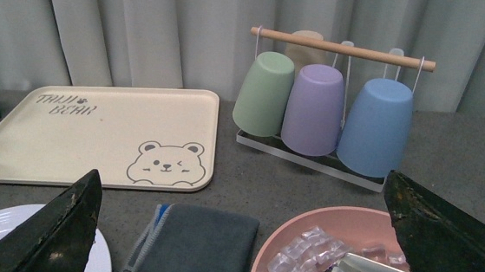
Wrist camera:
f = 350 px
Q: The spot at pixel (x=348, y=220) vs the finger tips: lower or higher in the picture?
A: lower
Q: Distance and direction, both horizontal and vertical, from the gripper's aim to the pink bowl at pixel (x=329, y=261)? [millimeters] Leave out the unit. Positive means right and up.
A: [96, -197]
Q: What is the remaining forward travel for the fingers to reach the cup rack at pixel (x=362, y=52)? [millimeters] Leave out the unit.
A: 362
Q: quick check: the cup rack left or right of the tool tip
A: right
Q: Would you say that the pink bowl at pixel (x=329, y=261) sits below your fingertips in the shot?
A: yes
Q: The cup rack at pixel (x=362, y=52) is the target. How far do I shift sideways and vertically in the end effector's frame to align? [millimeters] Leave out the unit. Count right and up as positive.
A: [200, -107]
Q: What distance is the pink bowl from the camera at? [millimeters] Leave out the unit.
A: 294
